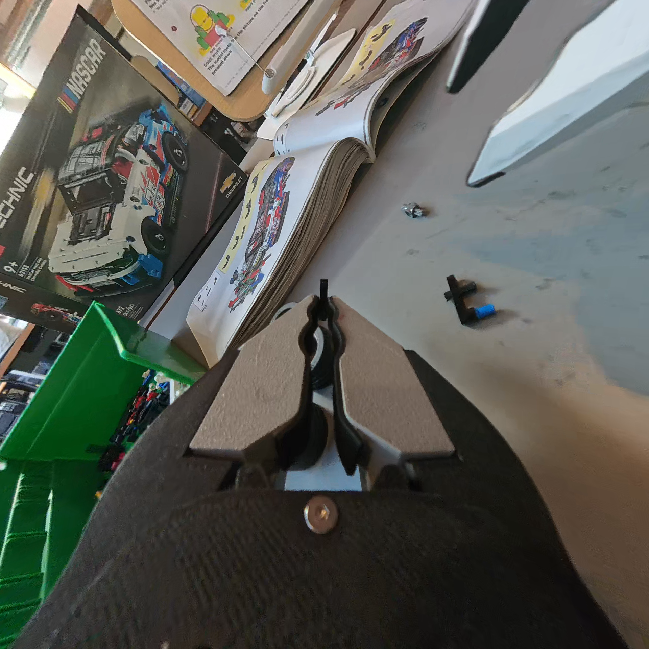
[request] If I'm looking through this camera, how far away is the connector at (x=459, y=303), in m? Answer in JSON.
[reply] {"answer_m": 0.142}
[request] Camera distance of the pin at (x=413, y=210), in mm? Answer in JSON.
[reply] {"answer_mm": 193}
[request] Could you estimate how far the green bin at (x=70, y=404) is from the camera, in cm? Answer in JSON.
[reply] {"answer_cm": 34.9}
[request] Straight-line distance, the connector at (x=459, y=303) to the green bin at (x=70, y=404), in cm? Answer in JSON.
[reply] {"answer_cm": 46.0}
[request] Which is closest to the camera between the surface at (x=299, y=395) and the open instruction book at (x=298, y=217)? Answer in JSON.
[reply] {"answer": "surface at (x=299, y=395)"}
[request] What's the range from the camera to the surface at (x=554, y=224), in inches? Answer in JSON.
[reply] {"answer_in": 5.3}
